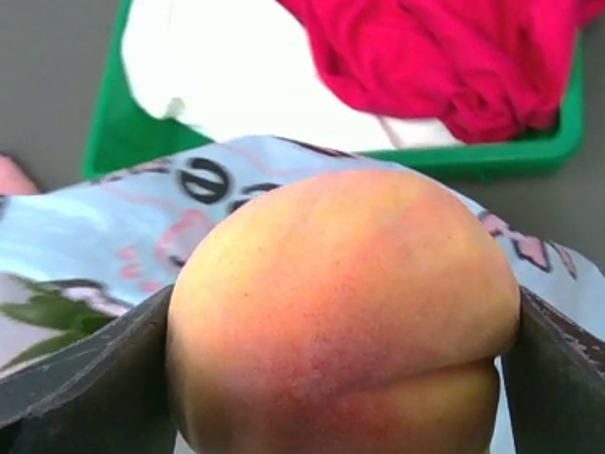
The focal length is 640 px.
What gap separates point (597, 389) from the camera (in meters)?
0.09

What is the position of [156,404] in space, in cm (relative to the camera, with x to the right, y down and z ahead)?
(-2.6, 3.3, 12.1)

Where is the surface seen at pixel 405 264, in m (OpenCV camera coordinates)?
(0.017, 0.006, 0.103)

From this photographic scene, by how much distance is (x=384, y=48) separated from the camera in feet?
1.39

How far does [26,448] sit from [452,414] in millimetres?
62

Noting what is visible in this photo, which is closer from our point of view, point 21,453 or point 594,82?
point 21,453

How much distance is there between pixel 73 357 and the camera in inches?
4.05

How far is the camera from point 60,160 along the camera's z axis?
2.029 ft

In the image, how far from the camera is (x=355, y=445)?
98 millimetres

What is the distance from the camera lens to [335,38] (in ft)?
1.48

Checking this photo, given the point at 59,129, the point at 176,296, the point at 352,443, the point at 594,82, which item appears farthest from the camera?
the point at 59,129

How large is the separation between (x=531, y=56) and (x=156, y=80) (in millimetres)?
313

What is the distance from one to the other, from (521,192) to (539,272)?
0.681 ft

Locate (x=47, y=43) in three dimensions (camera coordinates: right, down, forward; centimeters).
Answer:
(-26.4, -19.2, 68.5)

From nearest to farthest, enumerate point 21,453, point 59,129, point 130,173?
point 21,453
point 130,173
point 59,129

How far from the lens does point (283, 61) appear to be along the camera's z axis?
0.48 m

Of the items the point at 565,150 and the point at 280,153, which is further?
the point at 565,150

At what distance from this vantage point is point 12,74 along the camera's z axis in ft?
2.28

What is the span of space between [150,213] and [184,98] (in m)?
0.28

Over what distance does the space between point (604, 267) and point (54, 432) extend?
361mm

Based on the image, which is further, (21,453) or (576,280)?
(576,280)

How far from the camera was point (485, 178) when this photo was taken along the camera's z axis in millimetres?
415

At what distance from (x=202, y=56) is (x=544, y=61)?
28.6 cm
